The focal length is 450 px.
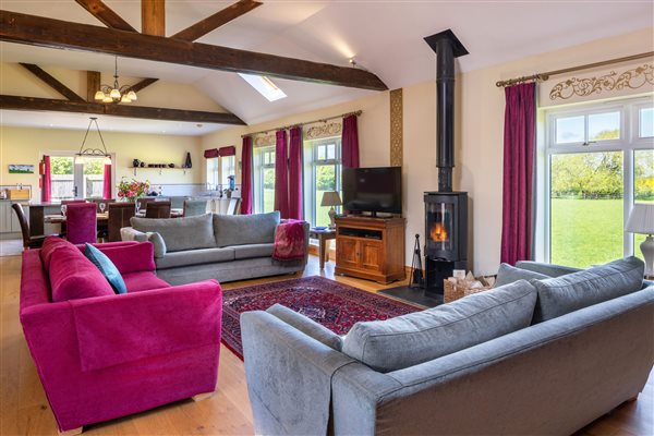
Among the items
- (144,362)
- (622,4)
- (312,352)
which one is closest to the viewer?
(312,352)

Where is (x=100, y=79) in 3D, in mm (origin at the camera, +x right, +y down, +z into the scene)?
(-4406, -2707, 8680)

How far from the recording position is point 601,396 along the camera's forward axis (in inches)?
84.3

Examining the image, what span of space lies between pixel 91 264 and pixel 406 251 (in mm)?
4214

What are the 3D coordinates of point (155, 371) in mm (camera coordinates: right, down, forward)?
(-947, 845, 2459)

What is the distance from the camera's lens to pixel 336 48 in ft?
19.4

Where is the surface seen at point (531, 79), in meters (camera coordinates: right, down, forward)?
(2.05, -1.39, 4.46)

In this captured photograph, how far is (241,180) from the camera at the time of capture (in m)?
10.3

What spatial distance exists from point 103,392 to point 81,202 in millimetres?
5620

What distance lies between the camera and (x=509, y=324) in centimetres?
174

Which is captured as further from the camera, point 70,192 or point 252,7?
point 70,192

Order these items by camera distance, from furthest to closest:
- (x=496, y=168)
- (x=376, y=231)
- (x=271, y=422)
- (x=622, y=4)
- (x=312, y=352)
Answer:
(x=376, y=231)
(x=496, y=168)
(x=622, y=4)
(x=271, y=422)
(x=312, y=352)

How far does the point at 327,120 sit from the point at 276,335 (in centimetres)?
608

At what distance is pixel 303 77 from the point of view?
5.51 metres

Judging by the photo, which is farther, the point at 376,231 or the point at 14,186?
the point at 14,186

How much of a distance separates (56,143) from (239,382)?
10.4m

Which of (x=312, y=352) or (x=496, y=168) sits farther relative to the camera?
(x=496, y=168)

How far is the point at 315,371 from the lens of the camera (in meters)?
1.45

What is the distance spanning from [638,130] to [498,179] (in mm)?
1333

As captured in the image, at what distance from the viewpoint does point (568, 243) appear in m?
4.54

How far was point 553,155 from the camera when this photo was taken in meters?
4.60

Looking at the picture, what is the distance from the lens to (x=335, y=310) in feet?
14.6

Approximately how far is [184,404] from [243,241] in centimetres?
345
